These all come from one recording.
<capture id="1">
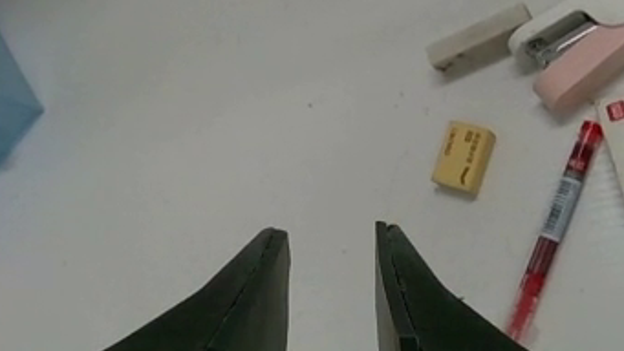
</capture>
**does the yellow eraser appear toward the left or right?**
Right

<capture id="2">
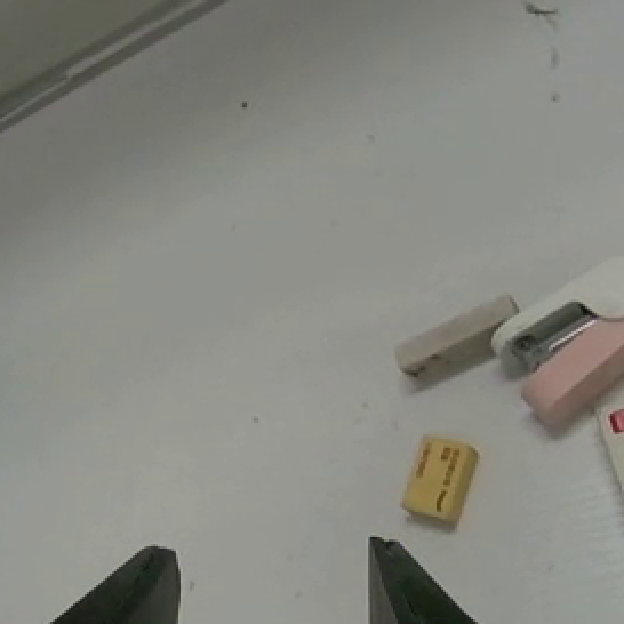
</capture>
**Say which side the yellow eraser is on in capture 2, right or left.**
Right

